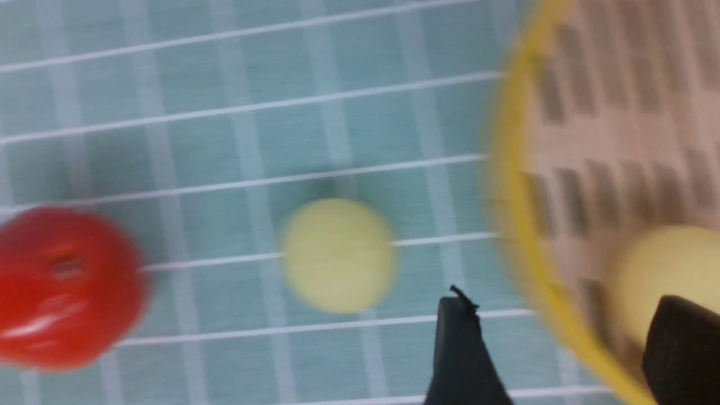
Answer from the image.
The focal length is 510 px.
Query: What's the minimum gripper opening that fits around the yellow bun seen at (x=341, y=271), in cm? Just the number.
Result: 5.0
